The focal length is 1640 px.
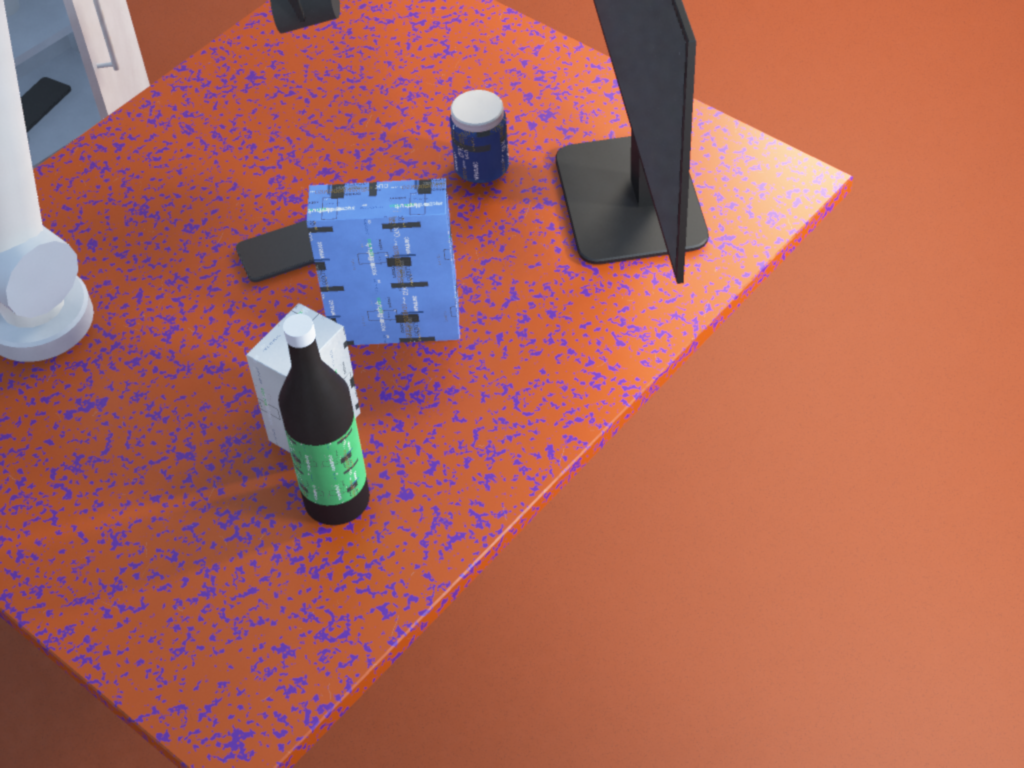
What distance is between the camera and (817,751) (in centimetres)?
233.7

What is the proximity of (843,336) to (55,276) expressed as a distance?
1405 mm

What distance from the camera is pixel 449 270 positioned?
1.920 meters

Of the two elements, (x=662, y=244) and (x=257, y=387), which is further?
(x=662, y=244)

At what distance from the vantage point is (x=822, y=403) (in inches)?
107.44

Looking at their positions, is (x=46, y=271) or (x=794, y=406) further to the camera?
(x=794, y=406)

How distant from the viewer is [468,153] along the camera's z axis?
2142 mm

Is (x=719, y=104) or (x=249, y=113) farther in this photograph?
(x=719, y=104)

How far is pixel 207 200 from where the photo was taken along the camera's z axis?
2.192 metres

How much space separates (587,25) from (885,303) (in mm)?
928

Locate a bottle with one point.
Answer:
(321, 431)

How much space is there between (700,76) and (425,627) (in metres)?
1.769

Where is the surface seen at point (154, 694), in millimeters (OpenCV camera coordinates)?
(-376, 327, 1728)

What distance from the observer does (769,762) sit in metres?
2.330

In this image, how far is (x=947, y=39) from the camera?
329.2 centimetres

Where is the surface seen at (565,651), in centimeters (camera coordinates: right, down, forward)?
(8.0, 40.0, 245.7)

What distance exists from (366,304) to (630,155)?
1.500ft

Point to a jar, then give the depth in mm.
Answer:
(479, 136), 2117 mm

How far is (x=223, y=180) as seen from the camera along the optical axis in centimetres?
221.5
